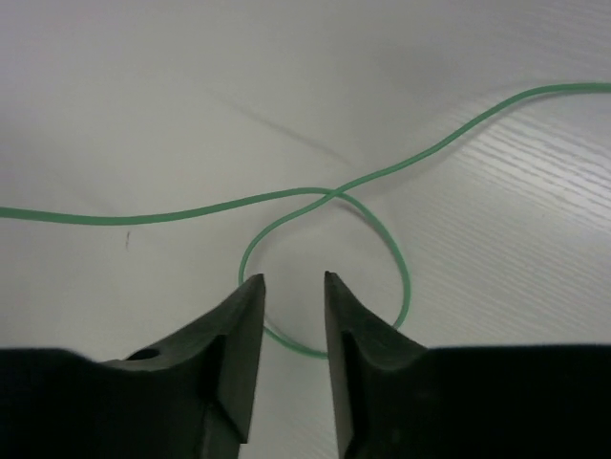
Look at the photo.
Is the spot at (x=42, y=37) nearer to the camera than the spot at (x=305, y=64), or the other way round?
the spot at (x=305, y=64)
From the camera, how far is the spot at (x=97, y=86)? Report lengths in centimeters. Roughly is fine. Write numbers in words.
twenty-nine centimetres
please estimate depth for the spot at (x=267, y=290)
Report lengths in centimeters. Roughly is fine. Write numbers in words.
twenty-five centimetres
How far back from the lens is the spot at (x=129, y=288)? Report lengths in centimeters. Roughly is fine. Write numbers in words.
twenty-nine centimetres
Find the real distance, not the image one, between the spot at (x=42, y=37) and the spot at (x=267, y=290). Report lengths in centimeters. Roughly is fine. Write numbers in words.
twenty-eight centimetres
